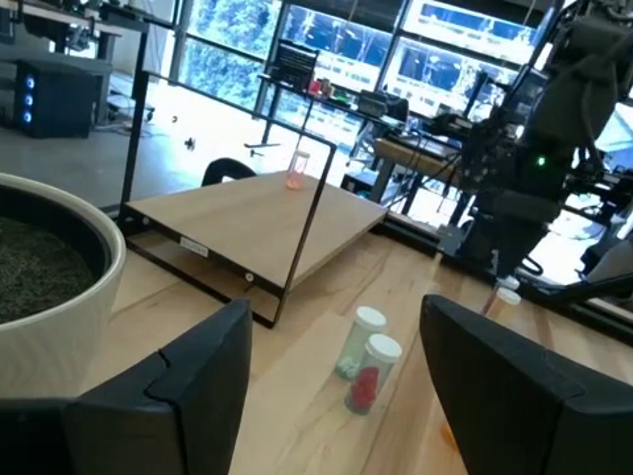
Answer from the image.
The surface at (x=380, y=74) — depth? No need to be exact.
13 feet, roughly.

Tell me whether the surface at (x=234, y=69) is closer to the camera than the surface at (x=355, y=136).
No.

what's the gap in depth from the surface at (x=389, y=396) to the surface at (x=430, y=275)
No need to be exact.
1 foot farther.

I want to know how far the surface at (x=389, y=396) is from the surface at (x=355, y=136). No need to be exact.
Straight line: 11 feet.

